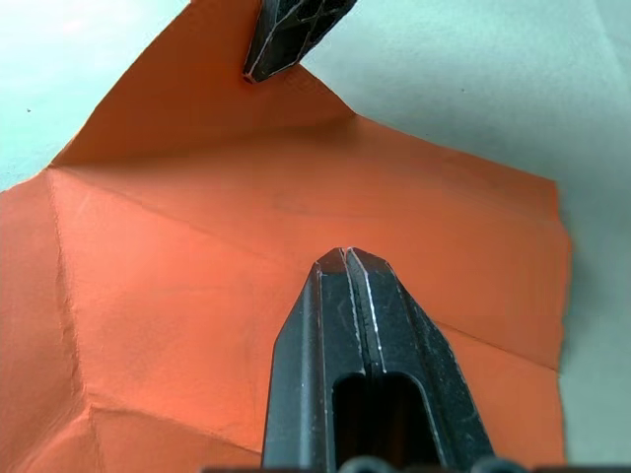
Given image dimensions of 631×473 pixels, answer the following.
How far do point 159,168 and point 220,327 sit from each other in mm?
54

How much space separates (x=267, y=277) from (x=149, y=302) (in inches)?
1.18

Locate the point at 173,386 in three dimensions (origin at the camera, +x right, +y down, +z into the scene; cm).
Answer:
(-3.1, 3.3, 8.3)

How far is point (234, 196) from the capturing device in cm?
11.6

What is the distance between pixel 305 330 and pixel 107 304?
0.177 feet

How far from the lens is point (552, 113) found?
177 millimetres

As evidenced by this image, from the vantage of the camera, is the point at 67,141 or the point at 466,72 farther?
the point at 466,72

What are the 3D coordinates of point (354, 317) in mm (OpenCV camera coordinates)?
(7, 14, 65)

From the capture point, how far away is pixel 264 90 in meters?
0.123

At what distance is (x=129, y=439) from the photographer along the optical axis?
7.6 cm

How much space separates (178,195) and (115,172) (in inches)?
0.78

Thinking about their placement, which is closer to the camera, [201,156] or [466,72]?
[201,156]

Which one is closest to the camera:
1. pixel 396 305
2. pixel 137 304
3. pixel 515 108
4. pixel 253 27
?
pixel 396 305

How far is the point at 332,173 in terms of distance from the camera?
0.128 m

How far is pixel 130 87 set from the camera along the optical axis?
10.3cm

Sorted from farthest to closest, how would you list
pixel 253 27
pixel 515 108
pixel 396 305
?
1. pixel 515 108
2. pixel 253 27
3. pixel 396 305

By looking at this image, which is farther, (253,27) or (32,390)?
(253,27)

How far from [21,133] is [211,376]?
9.7 cm

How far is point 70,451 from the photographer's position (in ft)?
0.244

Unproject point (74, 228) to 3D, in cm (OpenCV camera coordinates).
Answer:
(-6.3, -0.2, 10.1)

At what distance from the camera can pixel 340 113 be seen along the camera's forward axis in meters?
0.142

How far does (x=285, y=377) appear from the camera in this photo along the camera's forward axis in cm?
6.0

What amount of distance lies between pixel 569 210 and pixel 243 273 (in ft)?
0.391
